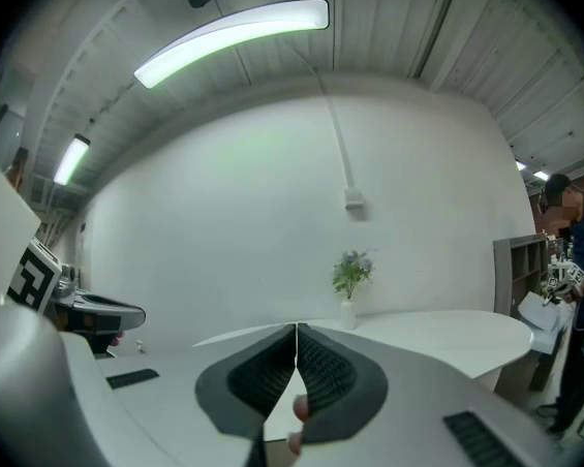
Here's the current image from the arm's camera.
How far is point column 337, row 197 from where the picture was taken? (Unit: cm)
76.5
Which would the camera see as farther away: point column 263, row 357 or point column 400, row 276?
point column 400, row 276
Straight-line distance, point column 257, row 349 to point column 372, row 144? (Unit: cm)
105.3
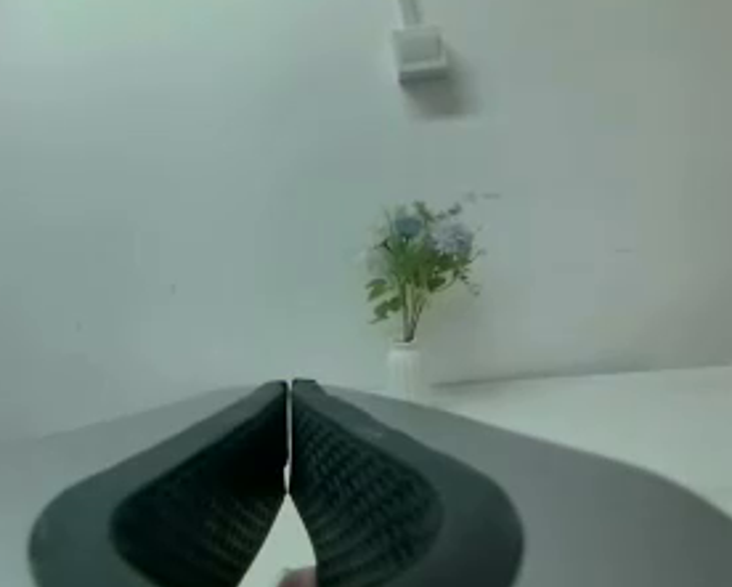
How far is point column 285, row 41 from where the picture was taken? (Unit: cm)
62.7
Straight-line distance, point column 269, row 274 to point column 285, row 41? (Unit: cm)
43.7
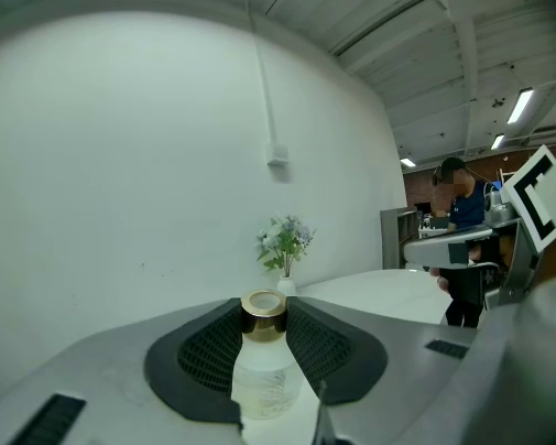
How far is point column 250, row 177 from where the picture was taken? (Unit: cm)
59.8
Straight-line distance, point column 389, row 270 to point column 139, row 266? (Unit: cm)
101.8
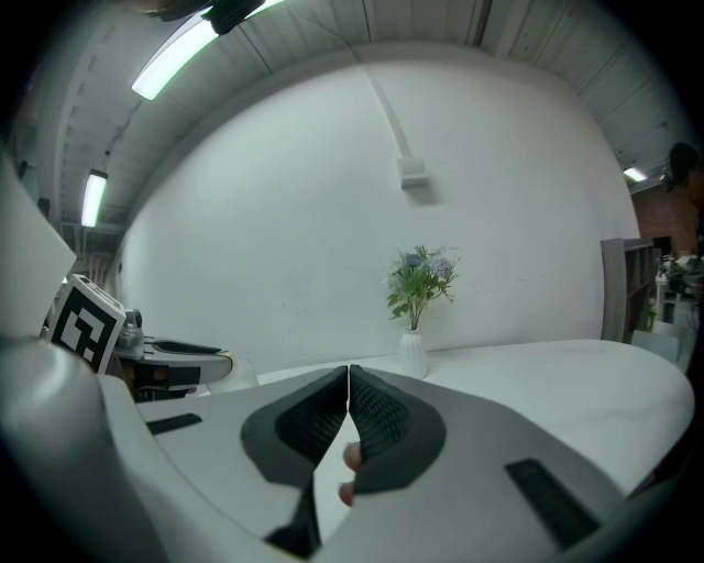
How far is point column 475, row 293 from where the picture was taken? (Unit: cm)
44.2
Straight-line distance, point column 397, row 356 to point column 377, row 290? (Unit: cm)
21.4
